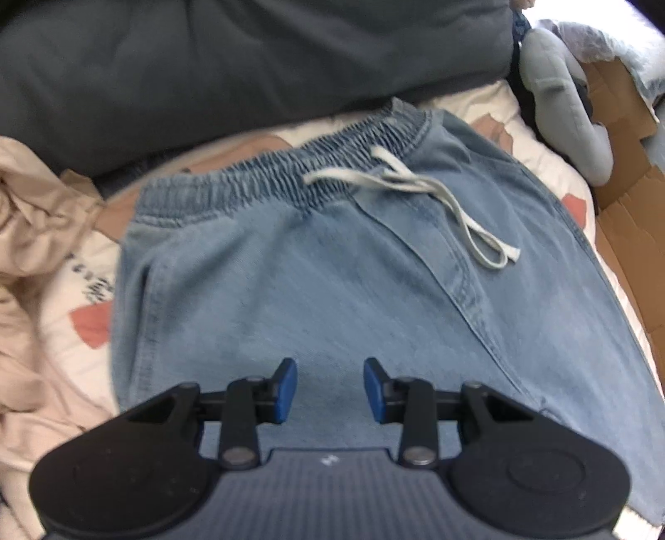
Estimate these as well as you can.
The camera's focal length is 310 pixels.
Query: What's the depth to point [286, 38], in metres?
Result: ~0.182 metres
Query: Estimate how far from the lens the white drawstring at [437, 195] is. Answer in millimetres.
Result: ~267 millimetres
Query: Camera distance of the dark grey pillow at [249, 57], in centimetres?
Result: ~18.4 centimetres
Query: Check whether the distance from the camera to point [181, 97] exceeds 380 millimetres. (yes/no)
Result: no
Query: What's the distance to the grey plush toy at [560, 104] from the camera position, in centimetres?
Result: ~25.5 centimetres
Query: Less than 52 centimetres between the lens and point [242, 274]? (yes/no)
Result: yes
